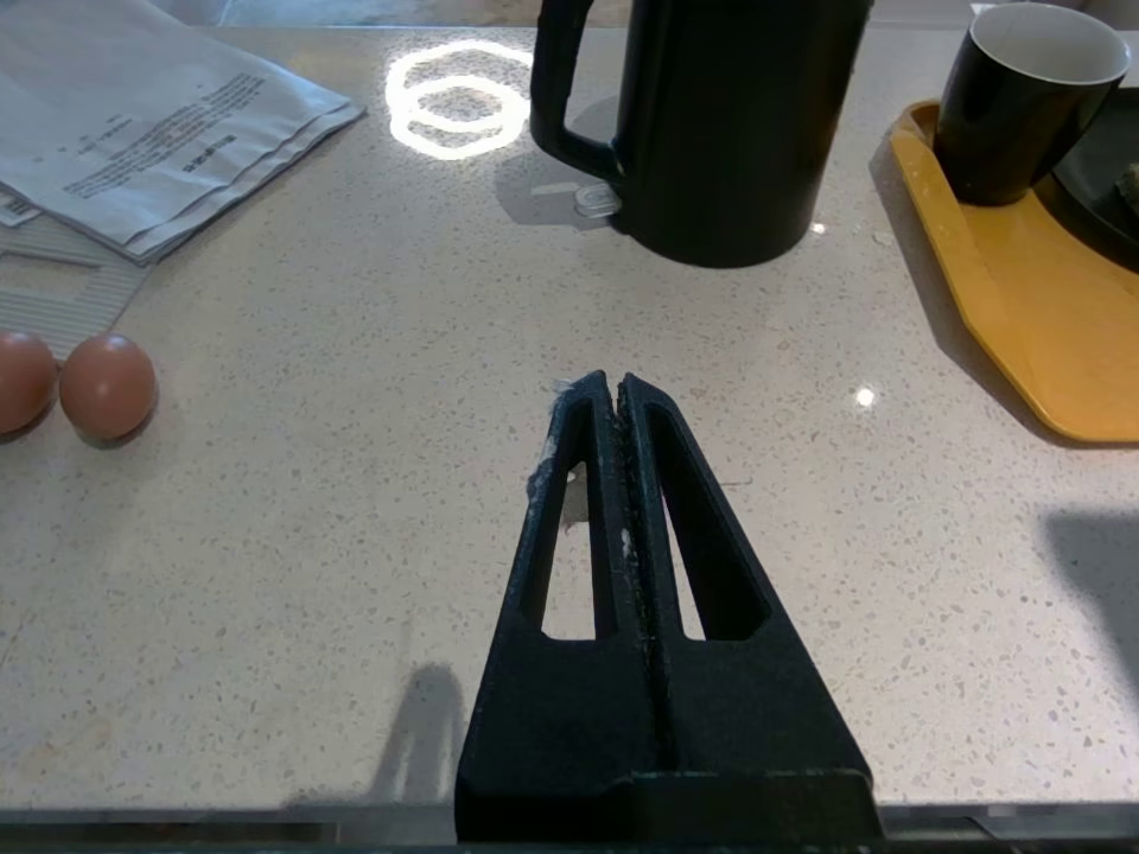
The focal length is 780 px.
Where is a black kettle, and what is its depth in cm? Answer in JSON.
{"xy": [738, 63], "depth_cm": 38.3}
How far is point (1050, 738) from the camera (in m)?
0.328
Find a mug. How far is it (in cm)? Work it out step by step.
Pixel: (1060, 57)
Opposite edges: (958, 58), (1074, 141)
Size in pixels = √((1074 − 958)² + (141 − 58)²) = 143 px
True size ≈ 8.7 cm
Depth = focal length × true size / size in pixels = 780 × 8.7 / 143 = 47.5 cm
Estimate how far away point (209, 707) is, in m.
0.330
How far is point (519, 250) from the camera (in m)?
0.492
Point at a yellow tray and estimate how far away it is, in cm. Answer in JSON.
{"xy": [1134, 365], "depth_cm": 44.2}
